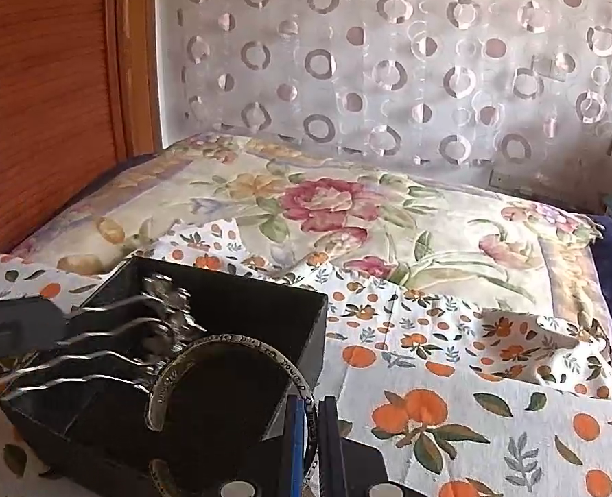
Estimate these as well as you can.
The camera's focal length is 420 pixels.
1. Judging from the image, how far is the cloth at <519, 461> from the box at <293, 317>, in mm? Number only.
151
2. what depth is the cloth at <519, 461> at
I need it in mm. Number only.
189
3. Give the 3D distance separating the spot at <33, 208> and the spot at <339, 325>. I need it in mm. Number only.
838
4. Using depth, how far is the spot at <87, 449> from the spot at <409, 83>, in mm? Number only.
1932
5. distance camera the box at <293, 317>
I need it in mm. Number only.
223
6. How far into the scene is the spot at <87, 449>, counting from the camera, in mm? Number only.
132
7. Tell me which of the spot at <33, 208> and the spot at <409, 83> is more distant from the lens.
spot at <409, 83>
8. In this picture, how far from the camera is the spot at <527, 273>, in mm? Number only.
840
